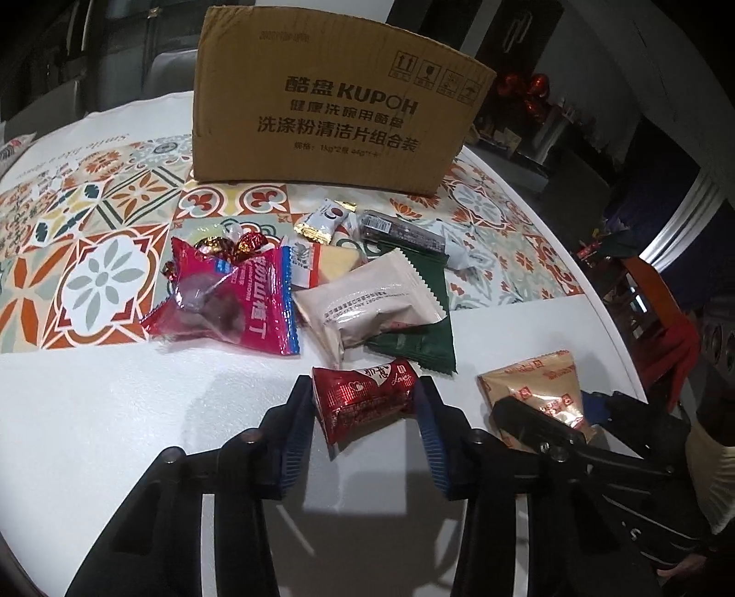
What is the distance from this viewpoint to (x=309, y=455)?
111 mm

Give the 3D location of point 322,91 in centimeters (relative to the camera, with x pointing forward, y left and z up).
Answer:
(15.5, 2.9, 15.7)

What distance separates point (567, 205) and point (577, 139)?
7.810ft

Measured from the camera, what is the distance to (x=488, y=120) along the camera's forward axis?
6.489 ft

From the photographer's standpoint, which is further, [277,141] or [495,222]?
[495,222]

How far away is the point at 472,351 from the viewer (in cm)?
17.0

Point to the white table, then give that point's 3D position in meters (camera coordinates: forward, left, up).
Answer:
(138, 413), at (0.093, 0.104, -0.047)

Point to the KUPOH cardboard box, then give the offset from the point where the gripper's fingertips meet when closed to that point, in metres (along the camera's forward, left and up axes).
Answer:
[336, 101], offset (0.034, 0.020, 0.189)

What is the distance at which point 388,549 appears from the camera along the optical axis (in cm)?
9.2

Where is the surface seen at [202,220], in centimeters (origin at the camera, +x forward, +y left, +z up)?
(17.0, 11.5, 6.6)

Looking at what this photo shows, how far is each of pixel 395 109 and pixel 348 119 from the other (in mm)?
38

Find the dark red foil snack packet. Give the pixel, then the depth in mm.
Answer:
(363, 397), 110 mm

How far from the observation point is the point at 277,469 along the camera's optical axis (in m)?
0.065

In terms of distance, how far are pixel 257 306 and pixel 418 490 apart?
0.377ft

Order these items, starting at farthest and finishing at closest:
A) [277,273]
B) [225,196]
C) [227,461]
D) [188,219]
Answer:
[225,196] > [188,219] > [277,273] > [227,461]

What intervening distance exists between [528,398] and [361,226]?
15.2 centimetres

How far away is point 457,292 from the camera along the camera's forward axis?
0.198 meters

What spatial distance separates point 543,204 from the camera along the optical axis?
127.9cm

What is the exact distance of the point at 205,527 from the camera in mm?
76

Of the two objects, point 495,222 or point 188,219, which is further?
point 495,222
